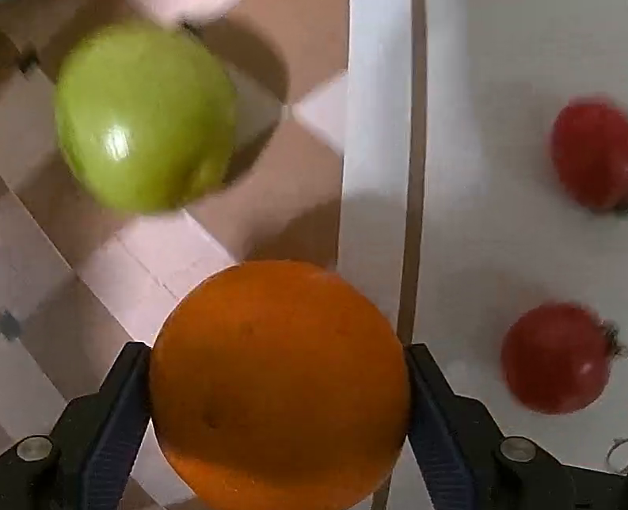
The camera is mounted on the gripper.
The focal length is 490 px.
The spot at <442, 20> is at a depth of 139 mm.
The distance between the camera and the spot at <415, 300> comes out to 146 mm.
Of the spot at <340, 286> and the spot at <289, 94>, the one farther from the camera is the spot at <289, 94>.
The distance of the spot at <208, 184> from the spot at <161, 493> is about 126 mm.
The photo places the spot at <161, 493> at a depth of 172 mm.
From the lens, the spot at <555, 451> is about 135 mm away.
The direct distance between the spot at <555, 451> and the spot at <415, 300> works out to 70 mm.
